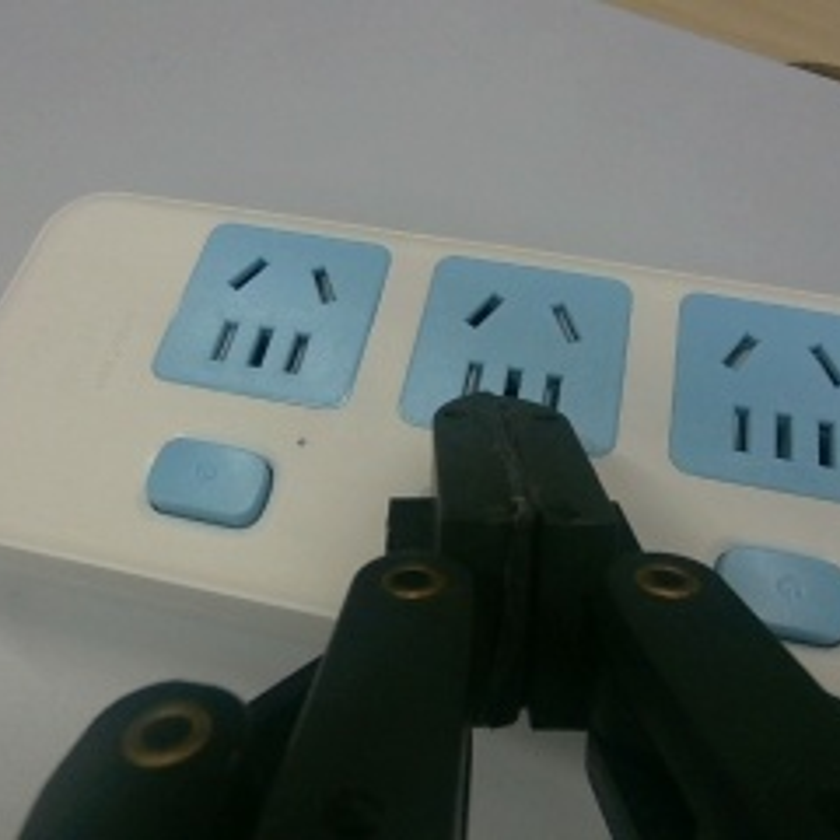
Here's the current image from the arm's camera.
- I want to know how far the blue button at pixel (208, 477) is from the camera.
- 114 millimeters from the camera.
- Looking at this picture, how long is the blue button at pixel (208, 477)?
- About 18 millimeters.
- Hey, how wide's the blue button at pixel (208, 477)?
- I'd put it at 11 millimeters.
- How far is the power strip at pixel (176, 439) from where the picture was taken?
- It's roughly 117 millimeters from the lens.
